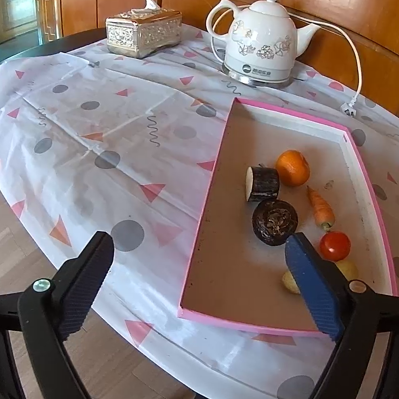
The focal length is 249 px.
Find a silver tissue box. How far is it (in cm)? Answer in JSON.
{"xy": [143, 31], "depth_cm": 49.4}
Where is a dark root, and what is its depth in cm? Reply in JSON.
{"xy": [274, 221], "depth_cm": 20.4}
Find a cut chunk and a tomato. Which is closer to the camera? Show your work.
Cut chunk: at (262, 183), depth ≈ 22.5 cm
Tomato: at (334, 246), depth ≈ 19.2 cm
Compare the depths: 19.2 < 22.5
Closer to the camera: tomato
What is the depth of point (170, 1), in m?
0.66
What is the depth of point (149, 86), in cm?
41.4
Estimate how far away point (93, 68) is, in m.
0.47
